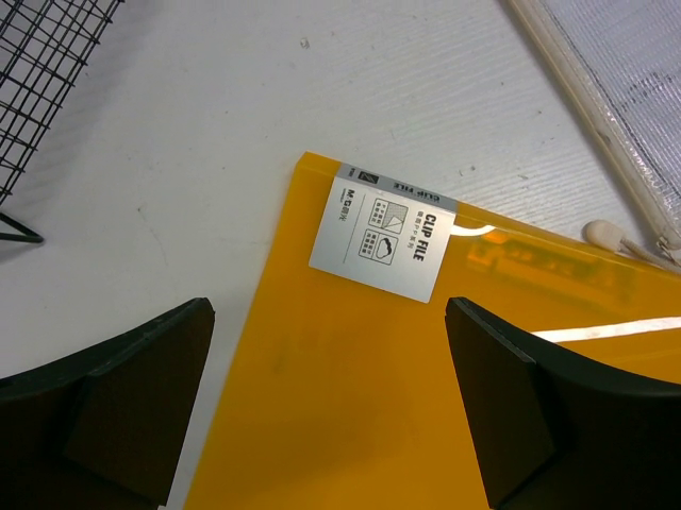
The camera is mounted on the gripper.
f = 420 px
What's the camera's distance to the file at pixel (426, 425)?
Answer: around 9.3 inches
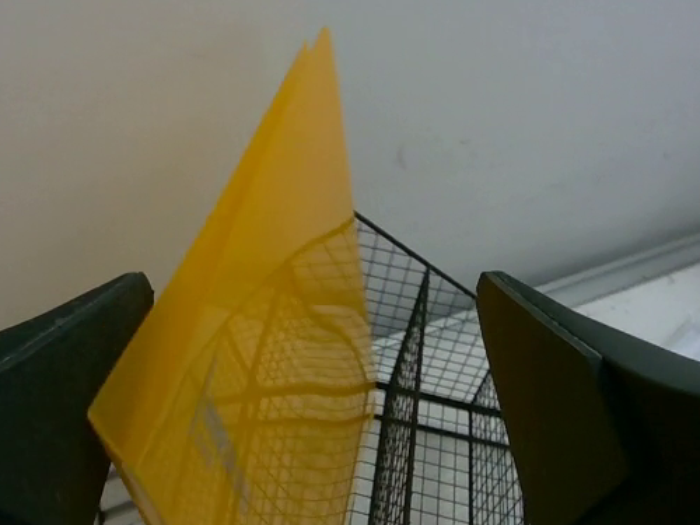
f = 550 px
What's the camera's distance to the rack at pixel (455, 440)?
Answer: around 19.3 inches
